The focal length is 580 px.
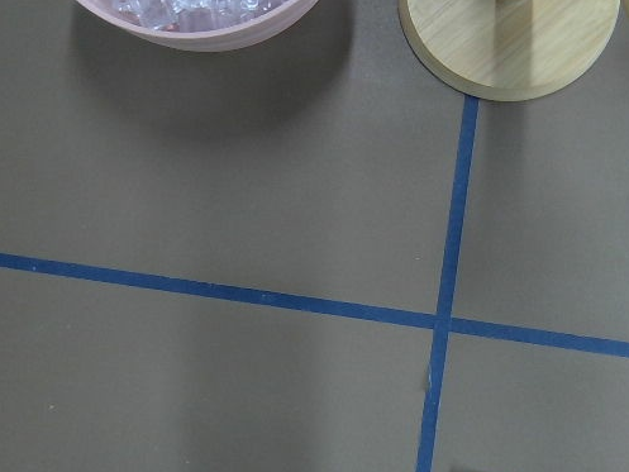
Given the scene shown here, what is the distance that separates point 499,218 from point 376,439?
6.80 inches

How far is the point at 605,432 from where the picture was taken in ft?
1.265

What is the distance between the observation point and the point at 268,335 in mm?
405

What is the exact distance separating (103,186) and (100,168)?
0.013 m

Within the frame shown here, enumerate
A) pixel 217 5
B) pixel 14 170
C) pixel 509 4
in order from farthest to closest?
1. pixel 14 170
2. pixel 509 4
3. pixel 217 5

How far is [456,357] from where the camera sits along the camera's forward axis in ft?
1.298

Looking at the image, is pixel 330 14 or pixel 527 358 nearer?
pixel 527 358

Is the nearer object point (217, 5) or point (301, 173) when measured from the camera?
point (217, 5)

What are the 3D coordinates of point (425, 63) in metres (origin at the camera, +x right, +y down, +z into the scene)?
(0.078, -0.121, 0.410)

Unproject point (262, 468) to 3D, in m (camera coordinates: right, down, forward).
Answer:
(-0.035, 0.158, 0.398)

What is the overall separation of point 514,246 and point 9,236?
35.6cm

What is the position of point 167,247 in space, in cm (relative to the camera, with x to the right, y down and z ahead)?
(-10.3, 0.8, 41.4)

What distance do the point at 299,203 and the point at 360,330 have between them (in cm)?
9.8

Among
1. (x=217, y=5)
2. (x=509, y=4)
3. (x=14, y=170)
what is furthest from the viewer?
(x=14, y=170)

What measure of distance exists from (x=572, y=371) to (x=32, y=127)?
41.6cm

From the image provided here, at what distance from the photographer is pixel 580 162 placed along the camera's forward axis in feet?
1.315

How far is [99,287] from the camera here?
16.33 inches

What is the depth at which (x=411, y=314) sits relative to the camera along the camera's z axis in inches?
15.74

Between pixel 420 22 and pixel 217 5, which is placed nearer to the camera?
pixel 217 5

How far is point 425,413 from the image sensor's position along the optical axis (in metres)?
0.394

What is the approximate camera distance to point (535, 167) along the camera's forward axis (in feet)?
1.320

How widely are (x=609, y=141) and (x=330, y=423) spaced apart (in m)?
0.272

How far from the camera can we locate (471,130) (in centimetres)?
40.7
